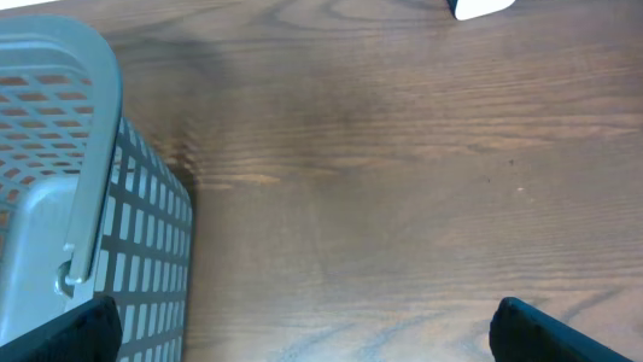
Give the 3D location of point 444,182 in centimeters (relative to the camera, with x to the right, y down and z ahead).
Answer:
(15.1, 0.2, 49.3)

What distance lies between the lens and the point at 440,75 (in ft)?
1.752

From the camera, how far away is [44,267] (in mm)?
463

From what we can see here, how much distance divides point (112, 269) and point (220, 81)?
355mm

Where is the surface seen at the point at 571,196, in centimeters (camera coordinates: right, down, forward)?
(29.8, 1.8, 48.2)

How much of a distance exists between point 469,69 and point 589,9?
190mm

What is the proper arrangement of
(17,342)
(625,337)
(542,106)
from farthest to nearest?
1. (542,106)
2. (625,337)
3. (17,342)

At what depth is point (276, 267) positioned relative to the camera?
473 mm

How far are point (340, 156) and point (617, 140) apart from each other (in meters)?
0.340

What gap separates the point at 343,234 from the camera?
481 millimetres

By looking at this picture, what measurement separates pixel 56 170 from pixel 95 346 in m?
0.460

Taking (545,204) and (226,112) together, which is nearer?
(545,204)

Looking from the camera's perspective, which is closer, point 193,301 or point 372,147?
point 193,301

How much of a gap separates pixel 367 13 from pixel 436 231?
32.2 cm

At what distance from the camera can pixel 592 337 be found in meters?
0.439

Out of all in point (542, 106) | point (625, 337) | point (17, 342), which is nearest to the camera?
point (17, 342)

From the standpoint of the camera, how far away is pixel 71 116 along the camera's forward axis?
33.5cm

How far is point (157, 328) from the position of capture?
0.341 metres

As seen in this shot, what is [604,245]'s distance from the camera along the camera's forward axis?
1.523ft

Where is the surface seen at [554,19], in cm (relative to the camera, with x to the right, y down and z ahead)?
(31.8, -22.1, 54.9)

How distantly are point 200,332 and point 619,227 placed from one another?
50.5 cm

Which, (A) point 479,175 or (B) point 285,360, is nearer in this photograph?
(B) point 285,360

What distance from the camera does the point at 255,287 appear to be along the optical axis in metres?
0.468
